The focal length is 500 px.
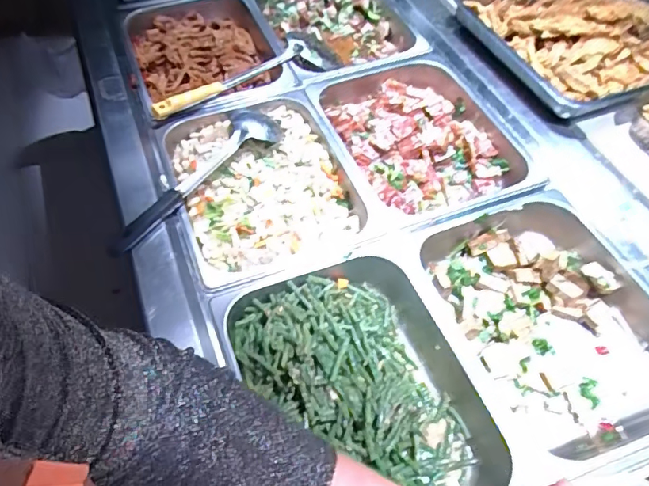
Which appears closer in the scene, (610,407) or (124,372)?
(124,372)

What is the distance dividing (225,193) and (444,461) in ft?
1.482

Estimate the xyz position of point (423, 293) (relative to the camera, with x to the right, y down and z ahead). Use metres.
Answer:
(0.127, 0.066, 0.679)

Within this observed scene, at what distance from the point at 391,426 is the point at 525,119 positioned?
21.05 inches

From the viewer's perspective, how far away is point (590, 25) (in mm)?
853

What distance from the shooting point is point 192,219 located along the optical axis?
2.292ft

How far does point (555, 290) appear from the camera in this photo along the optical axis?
0.706m

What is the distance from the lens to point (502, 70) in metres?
0.888

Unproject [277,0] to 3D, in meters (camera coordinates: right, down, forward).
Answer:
(-0.100, -0.508, 1.025)

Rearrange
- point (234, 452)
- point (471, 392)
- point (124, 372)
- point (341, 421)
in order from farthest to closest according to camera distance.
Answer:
point (471, 392)
point (341, 421)
point (234, 452)
point (124, 372)

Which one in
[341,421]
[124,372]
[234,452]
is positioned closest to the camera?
[124,372]

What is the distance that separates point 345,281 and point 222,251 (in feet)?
0.573

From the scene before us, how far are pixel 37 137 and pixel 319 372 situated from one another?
1713mm

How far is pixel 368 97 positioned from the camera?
0.892 meters

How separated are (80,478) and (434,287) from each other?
549mm

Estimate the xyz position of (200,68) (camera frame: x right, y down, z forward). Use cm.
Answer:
(-22.8, -31.9, 88.0)

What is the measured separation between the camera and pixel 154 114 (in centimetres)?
75.0

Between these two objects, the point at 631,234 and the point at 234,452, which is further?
the point at 631,234

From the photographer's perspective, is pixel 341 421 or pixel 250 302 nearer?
pixel 341 421

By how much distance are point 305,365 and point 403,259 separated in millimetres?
209

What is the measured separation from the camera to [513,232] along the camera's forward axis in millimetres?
752

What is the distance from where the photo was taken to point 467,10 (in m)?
0.932

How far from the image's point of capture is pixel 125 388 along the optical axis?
0.282 meters
